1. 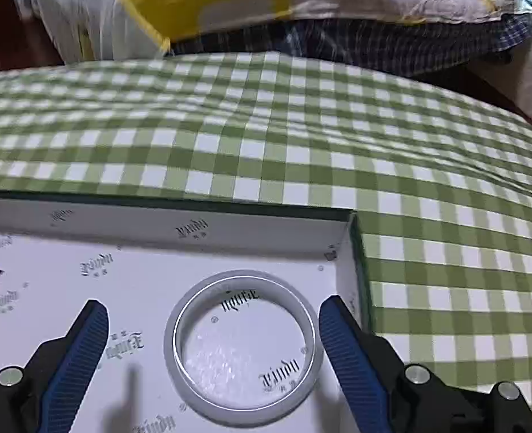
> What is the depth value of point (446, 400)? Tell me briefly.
Looks like 6.4 cm.
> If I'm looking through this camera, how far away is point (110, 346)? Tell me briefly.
About 14.3 cm from the camera.
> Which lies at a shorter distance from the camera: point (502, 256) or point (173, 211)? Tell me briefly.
Point (173, 211) is in front.
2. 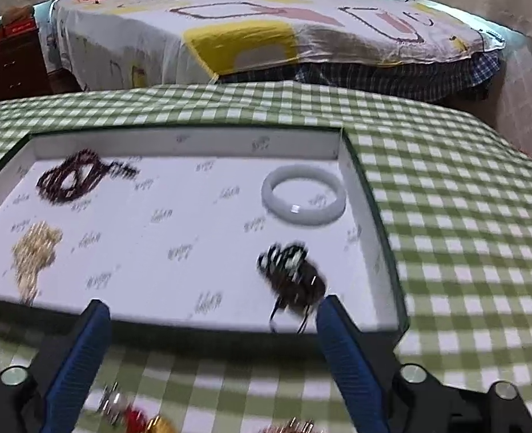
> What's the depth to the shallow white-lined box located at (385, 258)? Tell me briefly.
I'd estimate 20.2 cm.
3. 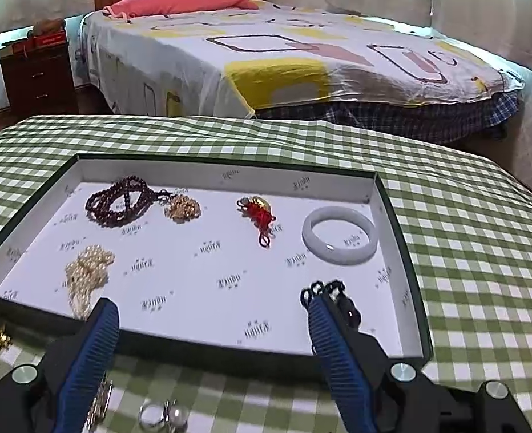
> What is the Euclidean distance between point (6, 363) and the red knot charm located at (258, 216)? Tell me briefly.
23.9 cm
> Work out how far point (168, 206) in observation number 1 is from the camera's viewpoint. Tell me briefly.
It's about 16.1 cm away.
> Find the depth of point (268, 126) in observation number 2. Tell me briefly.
That's 31.5 cm.
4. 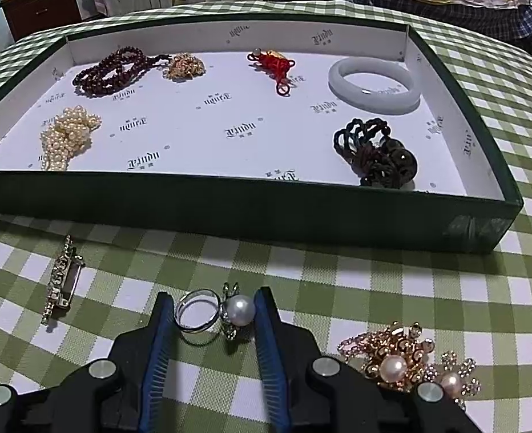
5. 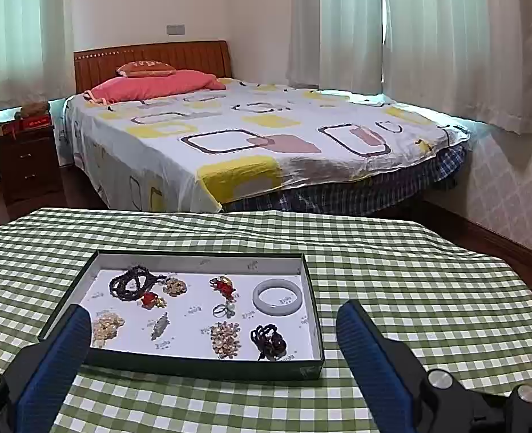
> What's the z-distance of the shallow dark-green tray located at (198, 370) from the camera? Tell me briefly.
34.1 cm, roughly.
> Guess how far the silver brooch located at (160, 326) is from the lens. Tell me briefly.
The depth is 41.5 cm.
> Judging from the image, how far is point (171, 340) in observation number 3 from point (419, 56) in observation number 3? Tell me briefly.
Around 115.9 cm, point to point.
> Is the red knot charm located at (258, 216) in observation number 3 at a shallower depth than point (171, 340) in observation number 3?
nope
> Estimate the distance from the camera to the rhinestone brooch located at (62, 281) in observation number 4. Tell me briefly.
It's about 12.7 cm away.
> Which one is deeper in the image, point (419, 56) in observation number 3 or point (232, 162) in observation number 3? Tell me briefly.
point (419, 56) in observation number 3
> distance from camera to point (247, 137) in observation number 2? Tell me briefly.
31.8 cm, roughly.
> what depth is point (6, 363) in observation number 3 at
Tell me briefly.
That's 17.7 cm.
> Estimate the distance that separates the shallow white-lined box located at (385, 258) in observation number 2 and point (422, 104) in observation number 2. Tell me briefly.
It's about 41.9 cm.
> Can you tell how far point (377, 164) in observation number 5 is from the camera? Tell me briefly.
About 111.9 cm.
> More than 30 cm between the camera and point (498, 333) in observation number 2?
nope
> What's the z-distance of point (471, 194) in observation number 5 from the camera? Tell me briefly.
About 159.4 cm from the camera.
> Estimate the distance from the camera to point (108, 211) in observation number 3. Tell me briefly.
31.9 cm, roughly.
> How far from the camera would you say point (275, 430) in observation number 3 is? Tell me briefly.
Close to 17.3 cm.
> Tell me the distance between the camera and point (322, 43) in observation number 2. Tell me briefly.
I'd estimate 63.9 cm.
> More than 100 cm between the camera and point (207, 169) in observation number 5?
nope
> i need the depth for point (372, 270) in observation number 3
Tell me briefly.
27.9 cm, roughly.
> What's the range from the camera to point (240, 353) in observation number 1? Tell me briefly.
Estimated at 14.8 cm.
